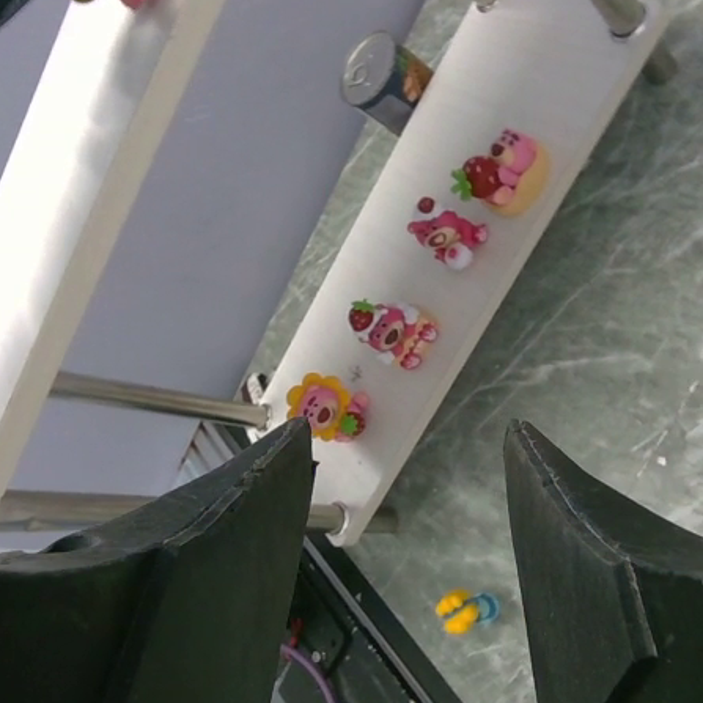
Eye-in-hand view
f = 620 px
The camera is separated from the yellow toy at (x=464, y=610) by 46.8 cm.
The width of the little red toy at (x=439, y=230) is 5.4 cm.
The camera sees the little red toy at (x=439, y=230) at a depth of 47.4 cm.
